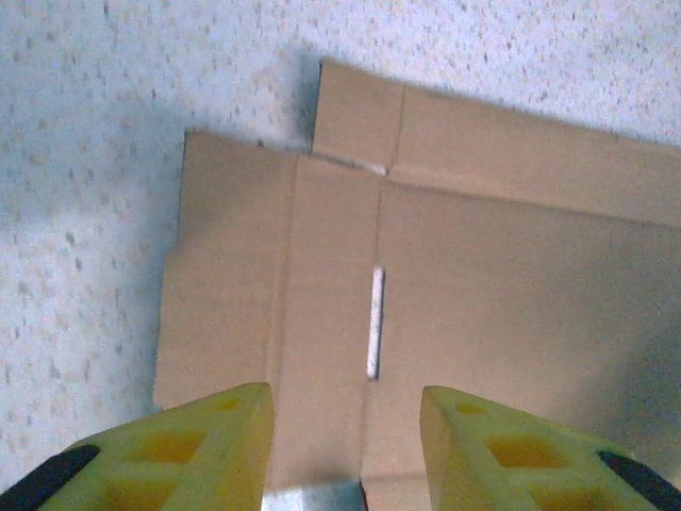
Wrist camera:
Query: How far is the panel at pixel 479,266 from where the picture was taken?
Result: ~24.0 cm
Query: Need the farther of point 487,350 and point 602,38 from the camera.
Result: point 602,38
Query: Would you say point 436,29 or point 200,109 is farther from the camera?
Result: point 436,29
